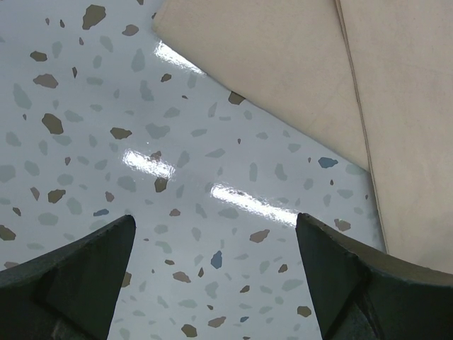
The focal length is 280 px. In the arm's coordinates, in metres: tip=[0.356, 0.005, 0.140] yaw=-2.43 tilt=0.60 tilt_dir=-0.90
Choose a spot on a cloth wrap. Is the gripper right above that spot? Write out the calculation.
Cloth wrap: pixel (297, 78)
Going straight down, the gripper lands at: (217, 166)
Error right in the picture ~ 0.074 m
Error up in the picture ~ 0.084 m
Picture right, in the arm's axes = (cos(yaw), sin(yaw)) = (cos(-2.43), sin(-2.43)) = (-0.757, -0.653)
Picture up, in the arm's axes = (-sin(yaw), cos(yaw)) = (0.653, -0.757)
Move = error right * picture right + error up * picture up = 0.074 * (-0.757, -0.653) + 0.084 * (0.653, -0.757) = (-0.001, -0.112) m
Target = tip + move = (0.356, 0.005) + (-0.001, -0.112) = (0.355, -0.107) m
Distance to move = sqrt((-0.001)**2 + (-0.112)**2) = 0.112 m
Lined up (within 0.02 m)? 0.112 >= 0.02, so no
